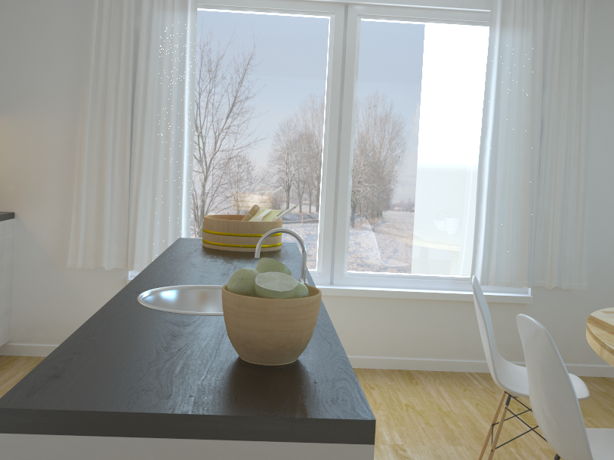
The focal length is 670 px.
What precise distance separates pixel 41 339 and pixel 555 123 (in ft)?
12.2

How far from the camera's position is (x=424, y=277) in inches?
184

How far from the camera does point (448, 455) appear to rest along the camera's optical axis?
10.8ft

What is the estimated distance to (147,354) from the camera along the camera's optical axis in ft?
4.49

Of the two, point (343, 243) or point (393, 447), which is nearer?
point (393, 447)

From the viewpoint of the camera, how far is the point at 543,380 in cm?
214

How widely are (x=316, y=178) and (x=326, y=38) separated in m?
0.95

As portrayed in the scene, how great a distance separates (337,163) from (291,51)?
0.82 meters

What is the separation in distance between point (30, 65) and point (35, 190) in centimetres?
82

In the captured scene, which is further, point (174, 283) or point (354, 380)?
point (174, 283)

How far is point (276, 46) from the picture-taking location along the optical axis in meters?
4.46

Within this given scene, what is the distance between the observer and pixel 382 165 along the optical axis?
4.59m

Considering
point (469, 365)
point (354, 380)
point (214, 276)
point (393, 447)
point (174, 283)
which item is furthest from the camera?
point (469, 365)

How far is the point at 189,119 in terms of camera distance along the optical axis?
434 centimetres

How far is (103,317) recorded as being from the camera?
1.66 meters

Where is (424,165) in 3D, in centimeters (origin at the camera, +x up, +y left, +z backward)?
(45, -81, -460)

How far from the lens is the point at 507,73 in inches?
174

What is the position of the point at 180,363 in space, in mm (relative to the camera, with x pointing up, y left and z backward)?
(-260, 246, -1316)

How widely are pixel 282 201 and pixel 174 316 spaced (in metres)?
2.89

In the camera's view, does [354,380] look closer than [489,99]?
Yes

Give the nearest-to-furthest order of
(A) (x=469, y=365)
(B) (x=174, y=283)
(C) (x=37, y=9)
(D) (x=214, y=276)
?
(B) (x=174, y=283) → (D) (x=214, y=276) → (C) (x=37, y=9) → (A) (x=469, y=365)

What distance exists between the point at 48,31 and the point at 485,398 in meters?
3.60

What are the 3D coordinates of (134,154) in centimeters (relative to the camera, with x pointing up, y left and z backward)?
(49, 111, -426)
